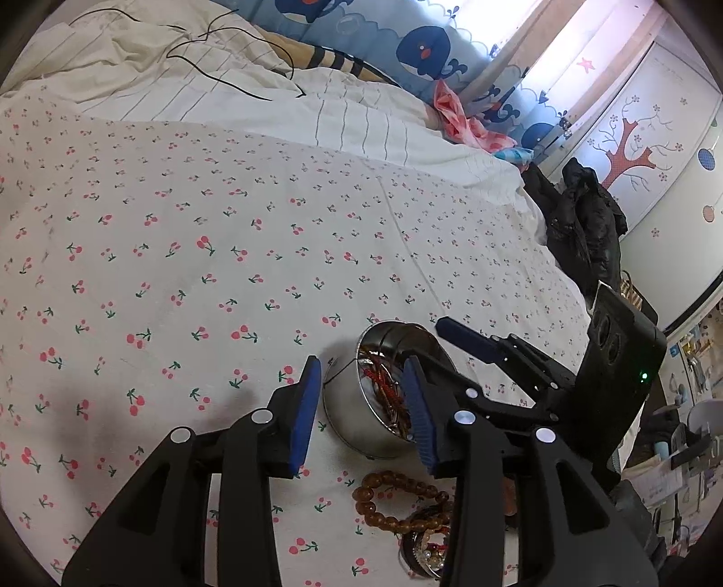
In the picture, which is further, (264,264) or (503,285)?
(503,285)

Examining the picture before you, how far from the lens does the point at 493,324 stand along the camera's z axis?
0.346 metres

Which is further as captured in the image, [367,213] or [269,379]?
[367,213]

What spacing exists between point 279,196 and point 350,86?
1.985ft

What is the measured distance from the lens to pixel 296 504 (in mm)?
140

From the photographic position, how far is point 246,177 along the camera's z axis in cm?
28.3

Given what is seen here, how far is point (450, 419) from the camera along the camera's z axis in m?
0.076

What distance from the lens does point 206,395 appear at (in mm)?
150

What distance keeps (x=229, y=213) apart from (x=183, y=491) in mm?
246

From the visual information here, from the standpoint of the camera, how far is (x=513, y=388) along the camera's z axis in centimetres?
30.6

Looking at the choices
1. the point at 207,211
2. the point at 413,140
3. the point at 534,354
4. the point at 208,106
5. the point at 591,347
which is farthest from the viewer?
the point at 413,140

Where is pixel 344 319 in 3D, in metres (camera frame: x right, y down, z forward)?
(-0.014, 0.022, 0.249)

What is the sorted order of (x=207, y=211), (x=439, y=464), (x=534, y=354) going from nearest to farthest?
(x=439, y=464)
(x=534, y=354)
(x=207, y=211)

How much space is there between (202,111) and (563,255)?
1.029 metres

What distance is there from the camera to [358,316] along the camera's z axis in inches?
10.30

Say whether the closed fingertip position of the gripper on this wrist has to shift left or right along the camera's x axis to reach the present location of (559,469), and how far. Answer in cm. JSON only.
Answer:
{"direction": "right", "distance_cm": 5.6}

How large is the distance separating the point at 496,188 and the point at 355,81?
0.560 m

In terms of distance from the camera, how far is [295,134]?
42.1cm

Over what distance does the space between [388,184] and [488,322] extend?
0.863ft

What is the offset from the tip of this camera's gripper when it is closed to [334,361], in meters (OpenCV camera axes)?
(-0.020, 0.019, 0.087)

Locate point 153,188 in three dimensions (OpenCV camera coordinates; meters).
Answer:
(-0.204, -0.105, 0.204)

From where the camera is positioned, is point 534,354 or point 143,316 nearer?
point 143,316

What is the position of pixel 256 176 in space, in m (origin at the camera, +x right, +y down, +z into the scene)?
(-0.122, -0.140, 0.293)

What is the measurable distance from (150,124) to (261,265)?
11.93 inches

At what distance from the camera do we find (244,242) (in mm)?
237

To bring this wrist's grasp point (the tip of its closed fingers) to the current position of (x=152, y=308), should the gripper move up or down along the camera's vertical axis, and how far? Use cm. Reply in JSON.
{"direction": "up", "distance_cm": 2.5}

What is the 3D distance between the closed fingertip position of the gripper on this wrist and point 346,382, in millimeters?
52
